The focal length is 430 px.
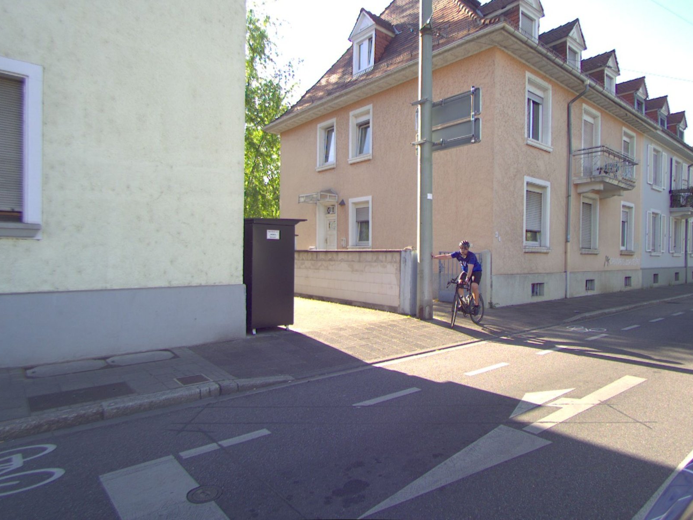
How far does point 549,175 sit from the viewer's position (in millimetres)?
14020

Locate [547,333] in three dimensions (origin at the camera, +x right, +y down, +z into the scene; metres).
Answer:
(4.03, 1.43, 8.61)

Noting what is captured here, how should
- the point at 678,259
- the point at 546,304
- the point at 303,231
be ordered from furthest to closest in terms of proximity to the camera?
1. the point at 678,259
2. the point at 303,231
3. the point at 546,304

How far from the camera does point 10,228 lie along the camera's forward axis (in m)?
5.19

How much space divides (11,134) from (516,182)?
1183cm

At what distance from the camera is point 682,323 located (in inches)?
394

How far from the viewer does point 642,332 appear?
29.0 ft

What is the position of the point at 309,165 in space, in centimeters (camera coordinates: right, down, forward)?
(-162, -402, 1905)

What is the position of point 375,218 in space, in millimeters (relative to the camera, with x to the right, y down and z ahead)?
(1055, -1476, 15820)

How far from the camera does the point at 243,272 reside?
24.9 ft

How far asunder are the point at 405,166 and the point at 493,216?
150 inches

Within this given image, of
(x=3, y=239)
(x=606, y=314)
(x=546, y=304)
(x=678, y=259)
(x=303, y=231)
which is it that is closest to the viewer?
(x=3, y=239)

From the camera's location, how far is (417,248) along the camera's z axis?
9.91 metres

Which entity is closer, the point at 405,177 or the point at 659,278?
the point at 405,177

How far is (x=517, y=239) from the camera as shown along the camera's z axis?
12.8 meters

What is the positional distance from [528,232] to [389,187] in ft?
15.9

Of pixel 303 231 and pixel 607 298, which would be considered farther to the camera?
pixel 303 231

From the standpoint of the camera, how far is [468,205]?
41.7ft

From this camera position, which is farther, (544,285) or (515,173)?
(544,285)

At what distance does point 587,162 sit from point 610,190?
146cm

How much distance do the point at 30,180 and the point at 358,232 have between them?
12383 millimetres

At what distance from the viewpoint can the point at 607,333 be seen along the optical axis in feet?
28.6

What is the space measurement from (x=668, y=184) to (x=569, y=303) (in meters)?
15.0
